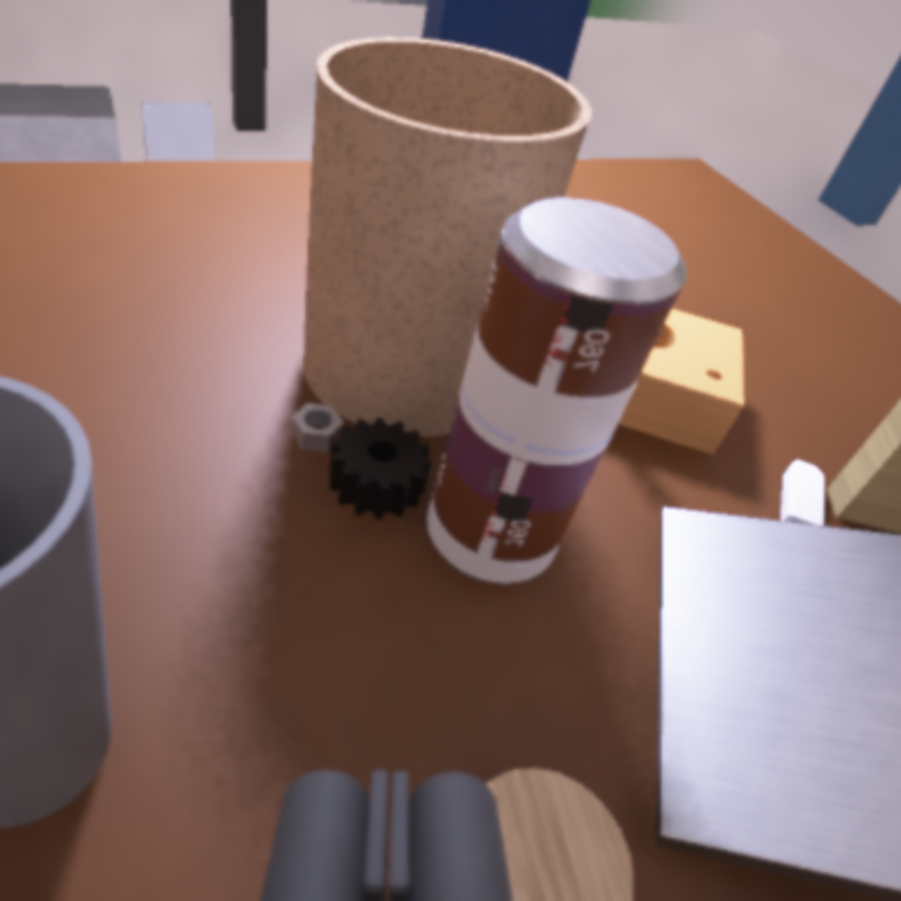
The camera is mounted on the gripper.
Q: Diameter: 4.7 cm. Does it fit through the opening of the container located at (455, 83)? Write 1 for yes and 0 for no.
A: 1
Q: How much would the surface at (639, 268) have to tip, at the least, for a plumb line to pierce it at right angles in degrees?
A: 2
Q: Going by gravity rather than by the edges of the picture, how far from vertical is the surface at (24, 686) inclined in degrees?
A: 5
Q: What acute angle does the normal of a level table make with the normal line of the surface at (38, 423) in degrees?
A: 84
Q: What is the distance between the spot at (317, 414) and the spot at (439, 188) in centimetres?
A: 11.6
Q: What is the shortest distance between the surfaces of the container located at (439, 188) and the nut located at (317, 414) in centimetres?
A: 0.7
